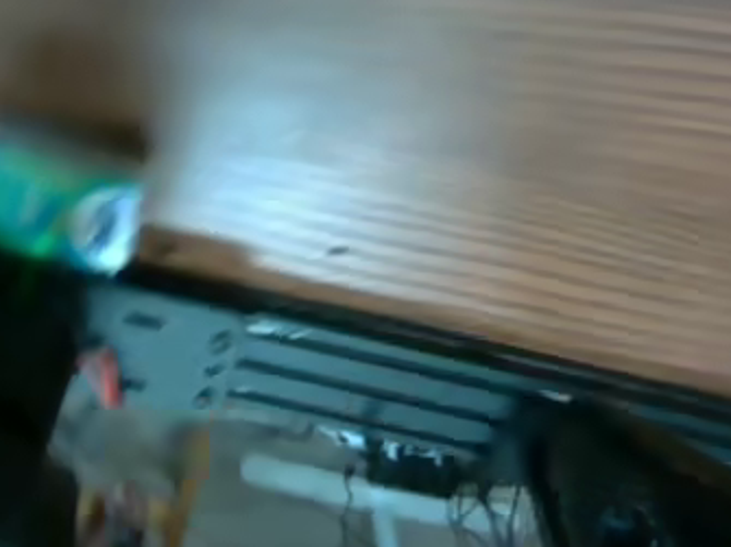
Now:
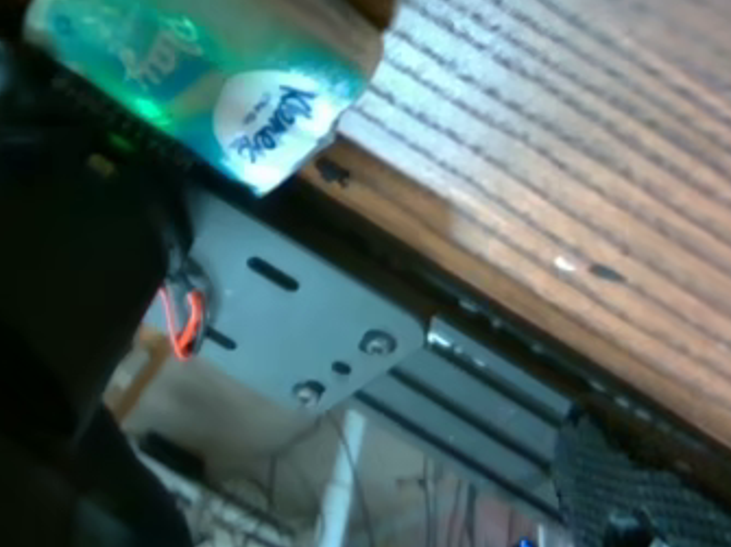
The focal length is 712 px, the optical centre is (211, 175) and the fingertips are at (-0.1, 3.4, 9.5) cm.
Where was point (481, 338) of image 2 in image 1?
[286, 318]
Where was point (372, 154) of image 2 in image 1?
[178, 228]
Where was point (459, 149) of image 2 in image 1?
[224, 207]
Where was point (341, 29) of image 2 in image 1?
[117, 156]
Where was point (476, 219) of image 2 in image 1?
[254, 246]
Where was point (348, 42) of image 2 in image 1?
[123, 165]
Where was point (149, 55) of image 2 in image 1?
[22, 214]
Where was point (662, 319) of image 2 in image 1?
[385, 268]
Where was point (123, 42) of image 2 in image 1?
[5, 212]
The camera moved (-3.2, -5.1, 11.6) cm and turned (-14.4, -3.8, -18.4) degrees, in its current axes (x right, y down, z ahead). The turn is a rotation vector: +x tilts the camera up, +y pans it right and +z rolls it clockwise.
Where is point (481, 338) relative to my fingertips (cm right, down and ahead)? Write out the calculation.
Match in image 1: (286, 318)
Lens distortion: small
Without the rotation = (286, 318) rotated by (14.4, 3.8, 18.4) degrees = (311, 164)
Parallax in y = 164 − 338 = -174 px
Pixels from centre = 164 − 175 = -11 px
Depth = (focal length × move down − pixels from centre × move ahead) / parallax = (712 × (-5.1) − (-11) × 11.6) / (-174) = (-3631.2 − (-127.6)) / (-174) = -3503.6 / (-174) = 20.1 cm
Right of the camera = (x − centre x) × depth / focal length = (481 − 211) × 20.1 / 712 = 7.6 cm
Down from the camera = (y − centre y) × depth / focal length = (338 − 175) × 20.1 / 712 = 4.6 cm
Offset = (right, down, depth) − fingertips = (7.6, 4.6, 20.1) − (-0.1, 3.4, 9.5) = (7.7, 1.2, 10.6) cm
Would the fingertips close on that exact spot? no
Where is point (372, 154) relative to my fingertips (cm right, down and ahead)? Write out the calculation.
Match in image 1: (178, 228)
Lens distortion: small
Without the rotation = (178, 228) rotated by (14.4, 3.8, 18.4) degrees = (238, 45)
Parallax in x = 238 − 372 = -134 px
Pixels from centre = 238 − 211 = 27 px
Depth = (focal length × move right − pixels from centre × move ahead) / parallax = (712 × (-3.2) − 27 × 11.6) / (-134) = (-2278.4 − 313.2) / (-134) = -2591.6 / (-134) = 19.3 cm
Right of the camera = (x − centre x) × depth / focal length = (372 − 211) × 19.3 / 712 = 4.4 cm
Down from the camera = (y − centre y) × depth / focal length = (154 − 175) × 19.3 / 712 = -0.6 cm
Offset = (right, down, depth) − fingertips = (4.4, -0.6, 19.3) − (-0.1, 3.4, 9.5) = (4.5, -4.0, 9.8) cm
Would the fingertips close on that exact spot? no
